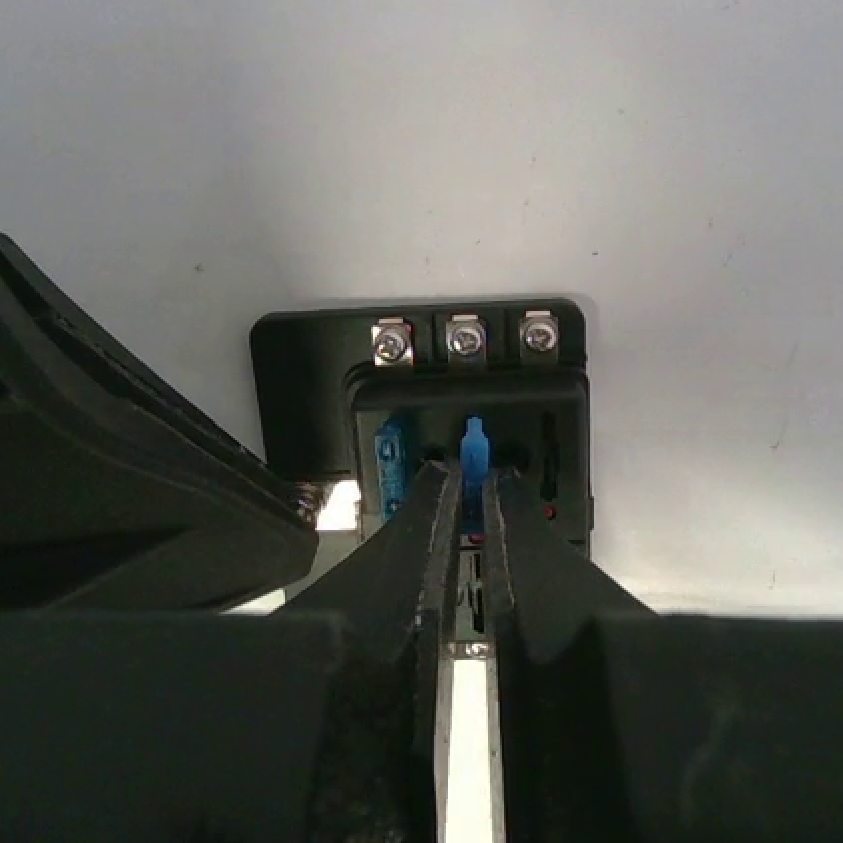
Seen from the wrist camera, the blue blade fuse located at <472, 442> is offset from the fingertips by 0.003 meters right.
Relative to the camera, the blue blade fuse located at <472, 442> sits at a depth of 0.155 meters.
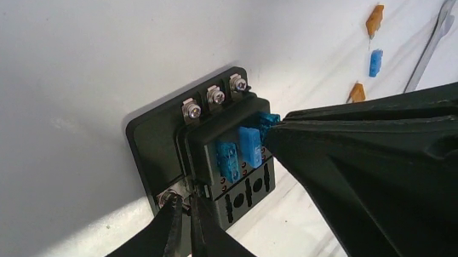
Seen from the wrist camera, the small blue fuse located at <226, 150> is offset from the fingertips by 0.023 meters right.
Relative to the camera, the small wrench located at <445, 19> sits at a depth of 0.339 meters.
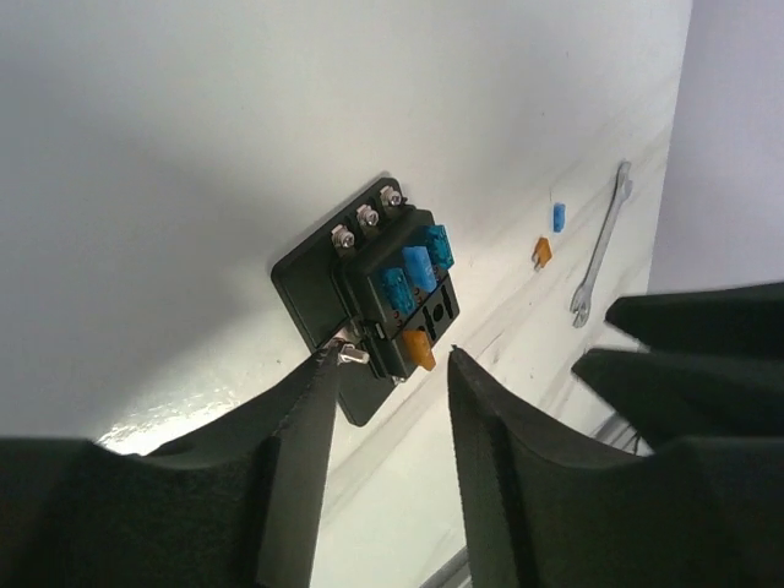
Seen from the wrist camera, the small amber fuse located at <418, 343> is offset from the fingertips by 0.017 meters right.
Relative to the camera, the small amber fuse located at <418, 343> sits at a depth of 0.187 meters.
